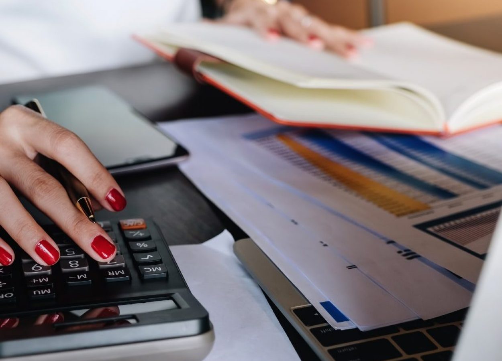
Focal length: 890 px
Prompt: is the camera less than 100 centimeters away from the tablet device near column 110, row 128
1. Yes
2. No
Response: 1

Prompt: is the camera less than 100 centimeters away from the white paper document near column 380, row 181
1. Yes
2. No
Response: 1

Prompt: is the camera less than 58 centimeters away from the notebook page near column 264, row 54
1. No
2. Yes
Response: 1

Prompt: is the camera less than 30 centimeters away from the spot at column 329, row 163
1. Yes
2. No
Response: 2

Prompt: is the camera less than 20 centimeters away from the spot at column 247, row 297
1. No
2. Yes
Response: 1

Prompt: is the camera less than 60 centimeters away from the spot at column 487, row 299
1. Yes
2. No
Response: 1

